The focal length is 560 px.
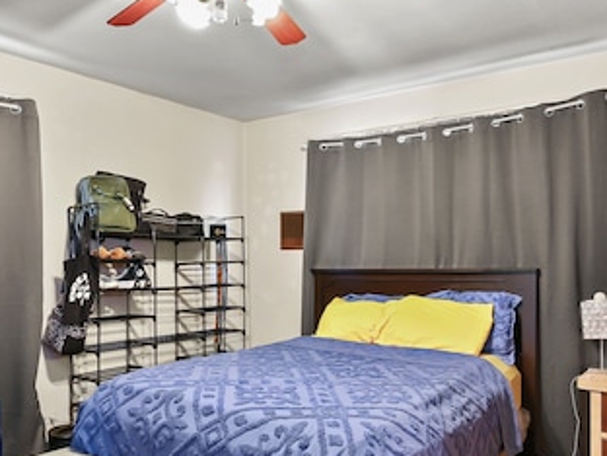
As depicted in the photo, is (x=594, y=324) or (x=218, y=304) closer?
(x=594, y=324)

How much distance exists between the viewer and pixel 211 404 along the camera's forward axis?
2.16 m

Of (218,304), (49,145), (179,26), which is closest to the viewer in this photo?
(179,26)

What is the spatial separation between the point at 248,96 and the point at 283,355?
2.07 metres

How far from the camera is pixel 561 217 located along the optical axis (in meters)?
3.29

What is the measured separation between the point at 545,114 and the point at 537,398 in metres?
1.71

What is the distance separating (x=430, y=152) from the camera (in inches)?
151

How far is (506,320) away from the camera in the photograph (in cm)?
326

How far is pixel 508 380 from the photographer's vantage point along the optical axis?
9.77 ft

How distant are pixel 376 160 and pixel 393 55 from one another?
0.85 meters

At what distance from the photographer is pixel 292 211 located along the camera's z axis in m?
4.62

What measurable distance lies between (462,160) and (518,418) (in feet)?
5.43

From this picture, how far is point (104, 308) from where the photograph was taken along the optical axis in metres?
3.73

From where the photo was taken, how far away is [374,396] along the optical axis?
2.21 metres

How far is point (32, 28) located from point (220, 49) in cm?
100

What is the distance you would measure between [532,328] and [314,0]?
2215 mm

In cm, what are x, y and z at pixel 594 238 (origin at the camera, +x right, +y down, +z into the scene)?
(168, 7, 320)

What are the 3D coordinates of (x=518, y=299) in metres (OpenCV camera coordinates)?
(1.31, 0.44, 3.35)

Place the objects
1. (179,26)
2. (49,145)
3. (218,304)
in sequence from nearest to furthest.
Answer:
(179,26) < (49,145) < (218,304)

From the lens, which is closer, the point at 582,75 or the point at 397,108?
the point at 582,75

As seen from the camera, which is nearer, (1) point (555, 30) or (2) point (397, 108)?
(1) point (555, 30)

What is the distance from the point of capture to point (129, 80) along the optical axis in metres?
3.88

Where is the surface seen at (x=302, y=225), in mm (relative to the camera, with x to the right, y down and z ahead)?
(-5, -11, 4543)
